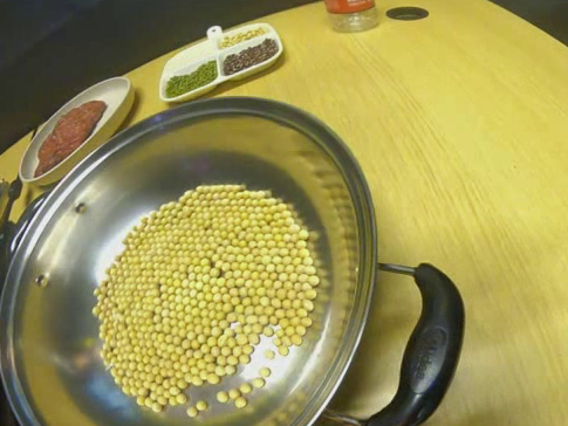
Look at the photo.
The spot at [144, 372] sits 21.5 centimeters from the camera.
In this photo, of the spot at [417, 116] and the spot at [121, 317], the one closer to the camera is the spot at [121, 317].
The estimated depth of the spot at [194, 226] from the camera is 26.8 centimeters.
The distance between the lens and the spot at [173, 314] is 23.2 centimeters.
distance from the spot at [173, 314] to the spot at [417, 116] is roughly 25.7 centimeters
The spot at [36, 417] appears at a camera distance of 17.2 centimeters.
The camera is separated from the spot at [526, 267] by 18.8 centimeters.
